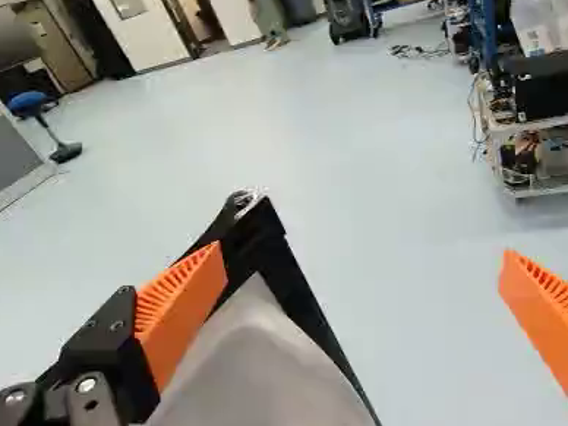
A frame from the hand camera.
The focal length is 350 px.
If you measured from the camera, would the point at (450, 223) or the point at (195, 100) be closer?
the point at (450, 223)
Identify the one closer to the camera: the point at (520, 221) or the point at (325, 224).
the point at (520, 221)
closer one? the point at (207, 211) / the point at (204, 97)
the point at (207, 211)
Work out how far the point at (204, 97) is from the point at (520, 221).
4.02 m
What's the camera depth reading for the point at (447, 44)?
2.95 m
Compute the norm of the vector from the point at (195, 100) to the point at (450, 223).
3.84 m
